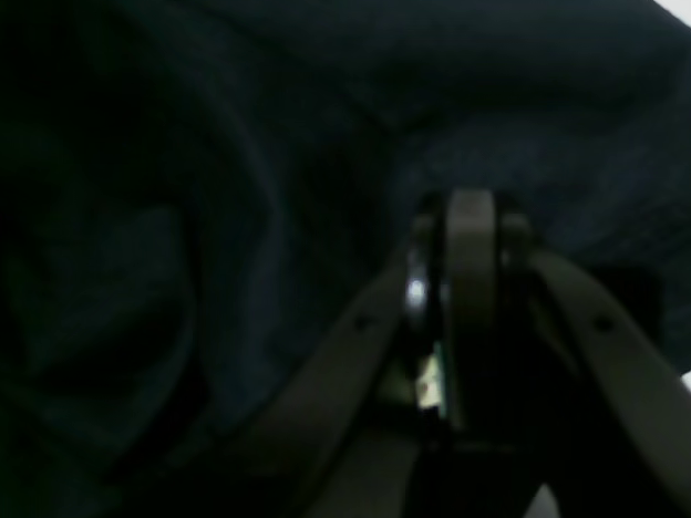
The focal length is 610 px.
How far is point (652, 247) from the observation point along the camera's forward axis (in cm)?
14.8

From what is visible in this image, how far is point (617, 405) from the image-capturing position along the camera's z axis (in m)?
0.063

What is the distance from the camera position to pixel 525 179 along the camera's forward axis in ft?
0.520

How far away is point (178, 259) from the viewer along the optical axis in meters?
0.192

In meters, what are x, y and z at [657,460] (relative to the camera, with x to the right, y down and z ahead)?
(0.030, 0.020, 0.055)

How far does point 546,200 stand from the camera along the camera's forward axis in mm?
157

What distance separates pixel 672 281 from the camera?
5.89 inches

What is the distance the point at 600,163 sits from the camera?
151 mm

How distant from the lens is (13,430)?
0.686 feet

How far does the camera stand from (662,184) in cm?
14.5

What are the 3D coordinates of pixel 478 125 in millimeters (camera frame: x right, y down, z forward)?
(36, -36, 161)
